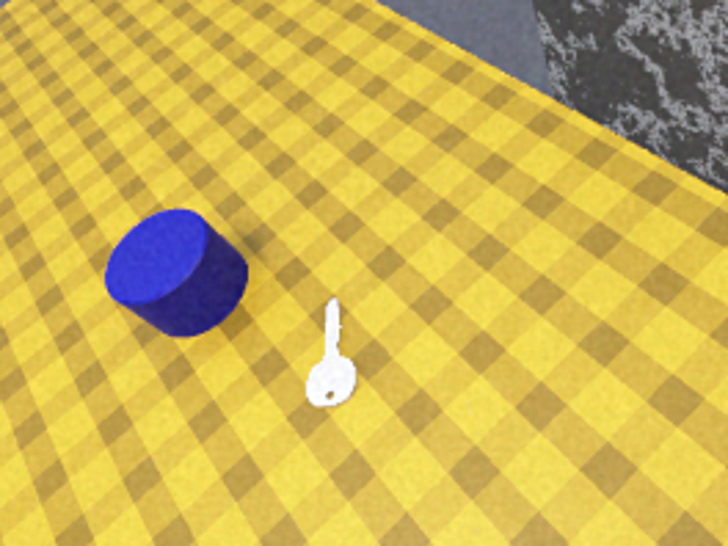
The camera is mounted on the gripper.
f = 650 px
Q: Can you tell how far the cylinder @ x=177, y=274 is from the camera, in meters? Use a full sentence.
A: The camera sees the cylinder @ x=177, y=274 at a depth of 0.276 meters.
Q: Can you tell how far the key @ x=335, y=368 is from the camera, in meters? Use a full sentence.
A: The camera sees the key @ x=335, y=368 at a depth of 0.254 meters.
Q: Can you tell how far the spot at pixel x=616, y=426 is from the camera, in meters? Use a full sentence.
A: The camera sees the spot at pixel x=616, y=426 at a depth of 0.196 meters.
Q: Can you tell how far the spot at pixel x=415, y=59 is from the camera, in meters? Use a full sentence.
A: The camera sees the spot at pixel x=415, y=59 at a depth of 0.342 meters.
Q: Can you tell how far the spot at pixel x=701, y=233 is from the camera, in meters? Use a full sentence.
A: The camera sees the spot at pixel x=701, y=233 at a depth of 0.219 meters.
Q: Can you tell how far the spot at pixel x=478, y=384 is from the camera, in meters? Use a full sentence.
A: The camera sees the spot at pixel x=478, y=384 at a depth of 0.226 meters.
